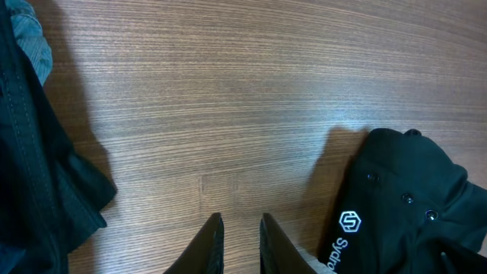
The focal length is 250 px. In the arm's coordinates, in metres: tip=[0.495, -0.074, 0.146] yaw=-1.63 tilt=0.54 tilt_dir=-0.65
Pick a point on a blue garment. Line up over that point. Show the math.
Blue garment: at (26, 25)
Going straight down, the gripper lands at: (192, 169)
Gap right in the picture ≈ -0.126 m
Gap up in the picture ≈ 0.115 m
Picture right, in the arm's axes = (cos(yaw), sin(yaw)) = (cos(-1.63), sin(-1.63)) = (-0.059, -0.998)
Picture up, in the arm's axes = (-sin(yaw), cos(yaw)) = (0.998, -0.059)
Move = gap right × picture right + gap up × picture up = -0.126 × (-0.059, -0.998) + 0.115 × (0.998, -0.059) = (0.122, 0.119) m
Target = tip + move = (0.495, -0.074) + (0.122, 0.119) = (0.617, 0.045) m
Distance to move = √(0.122² + 0.119²) = 0.170 m
Already lined up (within 0.02 m)? 0.170 ≥ 0.02, so no
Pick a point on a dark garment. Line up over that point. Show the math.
Dark garment: at (56, 191)
Going straight down, the gripper lands at: (192, 169)
Gap right in the picture ≈ -0.099 m
Gap up in the picture ≈ -0.006 m
Picture right, in the arm's axes = (cos(yaw), sin(yaw)) = (cos(-1.63), sin(-1.63)) = (-0.059, -0.998)
Picture up, in the arm's axes = (-sin(yaw), cos(yaw)) = (0.998, -0.059)
Move = gap right × picture right + gap up × picture up = -0.099 × (-0.059, -0.998) + (-0.006) × (0.998, -0.059) = (0.000, 0.099) m
Target = tip + move = (0.495, -0.074) + (0.000, 0.099) = (0.495, 0.025) m
Distance to move = √(0.000² + 0.099²) = 0.099 m
Already lined up (within 0.02 m)? 0.099 ≥ 0.02, so no
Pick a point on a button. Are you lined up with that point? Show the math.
Button: at (406, 197)
Going straight down, the gripper lands at: (192, 169)
Gap right in the picture ≈ 0.213 m
Gap up in the picture ≈ -0.028 m
Picture right, in the arm's axes = (cos(yaw), sin(yaw)) = (cos(-1.63), sin(-1.63)) = (-0.059, -0.998)
Picture up, in the arm's axes = (-sin(yaw), cos(yaw)) = (0.998, -0.059)
Move = gap right × picture right + gap up × picture up = 0.213 × (-0.059, -0.998) + (-0.028) × (0.998, -0.059) = (-0.041, -0.211) m
Target = tip + move = (0.495, -0.074) + (-0.041, -0.211) = (0.454, -0.285) m
Distance to move = √((-0.041)² + (-0.211)²) = 0.215 m
Lined up (within 0.02 m)? 0.215 ≥ 0.02, so no
